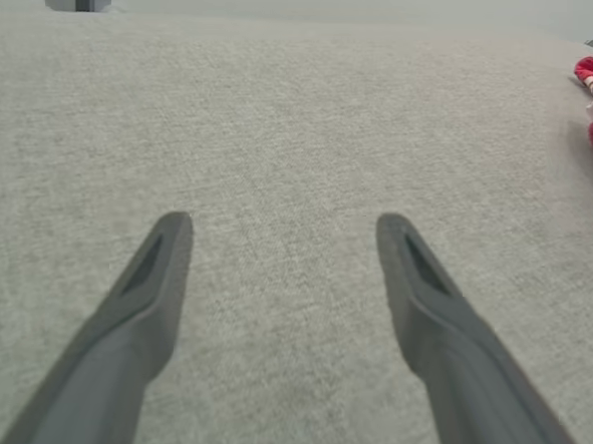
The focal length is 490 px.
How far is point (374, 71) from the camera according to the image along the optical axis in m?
0.265

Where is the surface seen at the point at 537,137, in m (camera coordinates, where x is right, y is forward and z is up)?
(0.123, 0.245, 0.043)

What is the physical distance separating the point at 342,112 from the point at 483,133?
7.2cm

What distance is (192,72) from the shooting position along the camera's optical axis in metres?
0.220

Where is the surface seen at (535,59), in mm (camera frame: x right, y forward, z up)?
(177, 352, 121)

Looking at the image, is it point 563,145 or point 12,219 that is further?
point 563,145

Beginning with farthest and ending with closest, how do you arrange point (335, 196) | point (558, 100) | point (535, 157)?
point (558, 100) → point (535, 157) → point (335, 196)

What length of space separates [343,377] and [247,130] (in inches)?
4.14

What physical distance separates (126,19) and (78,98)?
0.096 m

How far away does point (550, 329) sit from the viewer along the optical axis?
150 millimetres

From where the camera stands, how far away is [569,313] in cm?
15.7

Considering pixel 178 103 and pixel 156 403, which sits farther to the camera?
pixel 178 103

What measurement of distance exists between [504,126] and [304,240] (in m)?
0.149

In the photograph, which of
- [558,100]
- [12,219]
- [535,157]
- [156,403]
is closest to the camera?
[156,403]

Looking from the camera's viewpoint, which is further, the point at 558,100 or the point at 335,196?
the point at 558,100

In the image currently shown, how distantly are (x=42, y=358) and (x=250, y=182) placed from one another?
0.272 feet

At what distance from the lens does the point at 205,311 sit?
0.127 m

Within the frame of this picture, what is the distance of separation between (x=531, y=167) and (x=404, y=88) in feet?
0.250

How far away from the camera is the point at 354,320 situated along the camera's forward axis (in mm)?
135

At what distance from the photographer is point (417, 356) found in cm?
8.1

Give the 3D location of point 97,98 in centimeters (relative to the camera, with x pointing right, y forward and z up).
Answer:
(-7.6, 18.7, 4.8)

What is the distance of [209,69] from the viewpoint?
0.737 ft

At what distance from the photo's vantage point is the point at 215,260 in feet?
0.458
